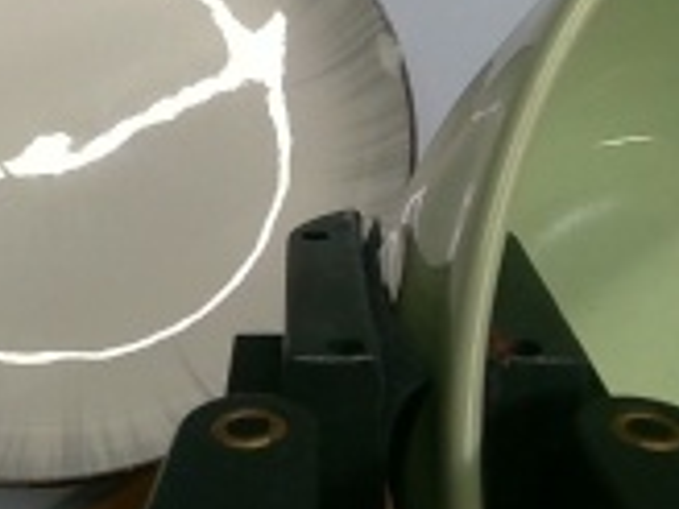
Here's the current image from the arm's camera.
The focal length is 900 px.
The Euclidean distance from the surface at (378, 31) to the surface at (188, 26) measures 5.4 cm.
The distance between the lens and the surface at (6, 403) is 20.8 cm.
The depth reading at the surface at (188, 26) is 25.0 cm.
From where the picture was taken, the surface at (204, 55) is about 25.0 cm away.
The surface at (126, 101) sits 24.1 cm from the camera.
